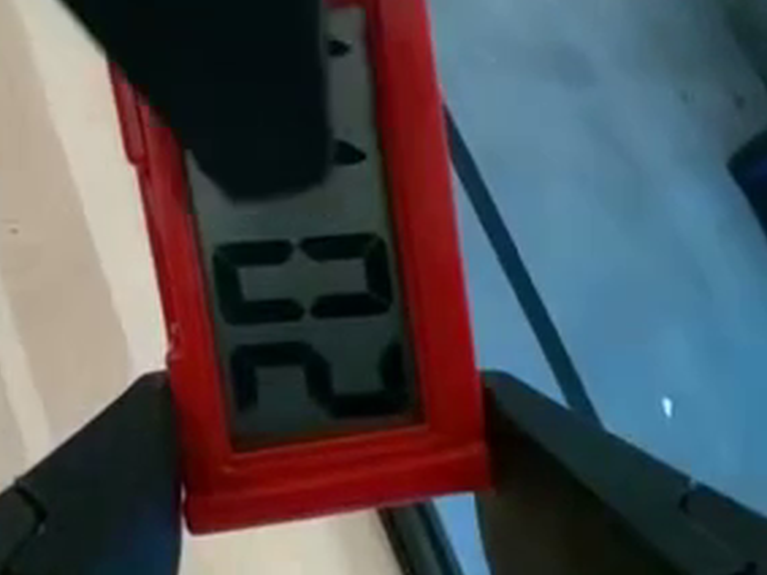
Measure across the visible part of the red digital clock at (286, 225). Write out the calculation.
Actual span ≈ 3.2 cm
Edge pixels: (153, 246), (450, 201)
Apparent span = √((450 − 153)² + (246 − 201)²) = 300 px
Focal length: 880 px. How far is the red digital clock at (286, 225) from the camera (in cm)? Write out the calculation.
Distance from the camera = focal length × actual span ÷ apparent span = 880 × 3.2 ÷ 300 = 9.4 cm
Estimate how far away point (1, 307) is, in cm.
38.1
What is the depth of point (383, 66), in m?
0.092
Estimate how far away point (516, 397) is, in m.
0.096
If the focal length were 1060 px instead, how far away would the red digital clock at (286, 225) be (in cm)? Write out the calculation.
Distance from the camera = focal length × actual span ÷ apparent span = 1060 × 3.2 ÷ 300 = 11.3 cm
